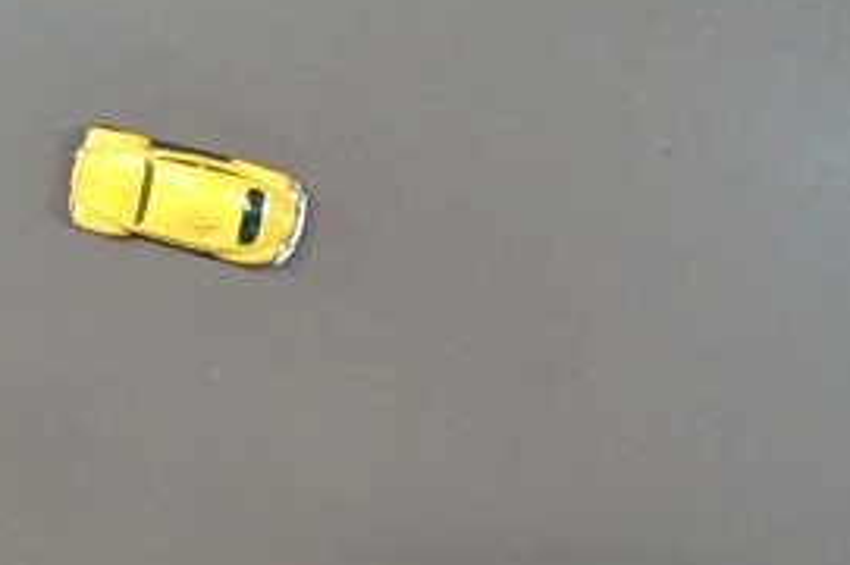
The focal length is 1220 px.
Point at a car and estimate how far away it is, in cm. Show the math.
Location: (217, 205)
Endpoints: (74, 172), (302, 228)
Apparent size = √((302 - 74)² + (228 - 172)²) = 235 px
Actual size ≈ 10.8 cm
Depth = focal length · actual size / apparent size = 1220 · 10.8 / 235 = 56.1 cm
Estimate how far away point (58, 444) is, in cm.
60.5
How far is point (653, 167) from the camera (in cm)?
57.2
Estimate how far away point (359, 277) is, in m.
0.585
